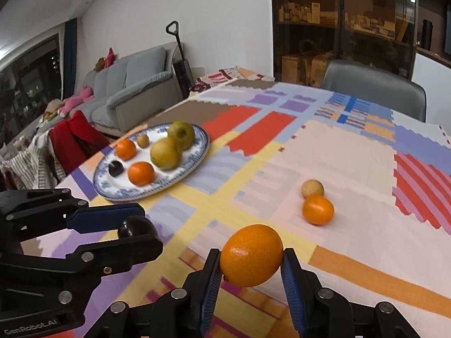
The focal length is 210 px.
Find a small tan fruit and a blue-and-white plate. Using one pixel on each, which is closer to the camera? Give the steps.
Small tan fruit: pixel (311, 187), depth ≈ 23.5 cm
Blue-and-white plate: pixel (116, 188), depth ≈ 27.0 cm
Compare the depths: 23.5 < 27.0
Answer: small tan fruit
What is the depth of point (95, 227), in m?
0.117
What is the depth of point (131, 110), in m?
1.578
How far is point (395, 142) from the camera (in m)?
0.351
